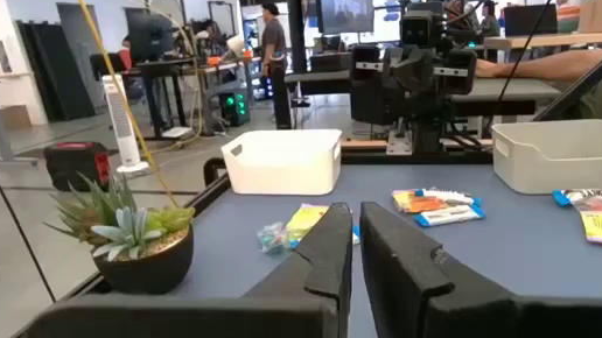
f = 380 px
Operator: Tell me how far into the scene point (441, 255) sits, measured from the camera. A rough figure will do. Tell me briefly.
Robot: 3 inches or so.
Operator: What is the distance between point (78, 39) and point (586, 258), measured point to point? A rough figure will do. Tell me briefly.
Robot: Somewhere around 265 inches.
Operator: How far off is point (161, 223) from point (86, 81)? A rough figure will do. Answer in a sentence.
Robot: That's roughly 253 inches.
Operator: Which is farther away in this picture, point (78, 39) or point (161, 223)? Answer in a sentence.
Robot: Point (78, 39) is farther.
Operator: Report the depth value at point (250, 266). A rough figure will do. Tell me briefly.
Robot: Somewhere near 18 inches.
Operator: Is point (586, 258) at less than 12 inches from the camera? (Y/N)
Robot: N.
Operator: Depth to point (86, 81), please. A rough figure will do. Answer in a sentence.
Robot: It's roughly 231 inches from the lens.
